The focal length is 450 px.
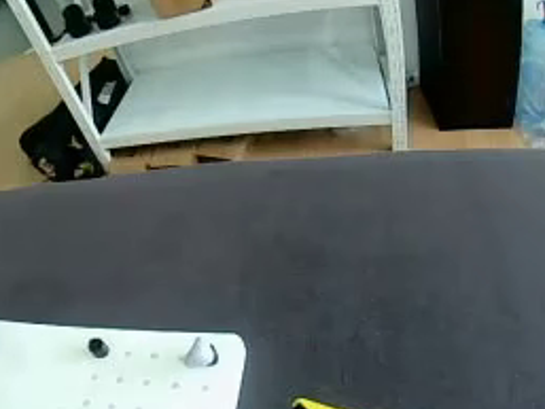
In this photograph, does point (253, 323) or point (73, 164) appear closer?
point (253, 323)

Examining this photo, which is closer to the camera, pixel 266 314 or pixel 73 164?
pixel 266 314

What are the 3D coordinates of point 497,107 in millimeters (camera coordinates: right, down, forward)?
(827, -356, 1445)

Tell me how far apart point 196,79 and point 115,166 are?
0.500 meters

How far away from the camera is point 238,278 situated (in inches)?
12.77

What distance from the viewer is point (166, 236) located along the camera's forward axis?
368 mm

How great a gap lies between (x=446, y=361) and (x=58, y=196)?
1.304ft

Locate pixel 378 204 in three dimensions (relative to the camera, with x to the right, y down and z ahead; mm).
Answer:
(86, -1, 356)

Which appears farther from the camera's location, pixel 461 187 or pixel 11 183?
pixel 11 183

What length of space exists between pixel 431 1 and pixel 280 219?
131.2 centimetres

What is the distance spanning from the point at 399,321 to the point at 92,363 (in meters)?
0.213

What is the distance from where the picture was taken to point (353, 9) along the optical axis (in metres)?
1.666

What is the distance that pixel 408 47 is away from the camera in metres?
1.732

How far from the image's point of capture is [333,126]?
1503 mm

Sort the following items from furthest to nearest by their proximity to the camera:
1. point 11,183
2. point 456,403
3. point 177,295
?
point 11,183, point 177,295, point 456,403

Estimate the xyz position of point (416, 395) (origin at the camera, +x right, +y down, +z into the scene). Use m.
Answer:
(0.093, 0.108, 0.243)

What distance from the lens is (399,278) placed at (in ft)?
0.999

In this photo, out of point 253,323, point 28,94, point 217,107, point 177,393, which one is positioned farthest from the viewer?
point 28,94

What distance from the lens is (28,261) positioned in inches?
14.66

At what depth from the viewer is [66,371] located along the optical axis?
278 mm

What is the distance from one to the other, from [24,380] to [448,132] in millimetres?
1572

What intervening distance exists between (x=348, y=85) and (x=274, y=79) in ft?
0.967

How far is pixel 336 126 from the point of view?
150.3 cm
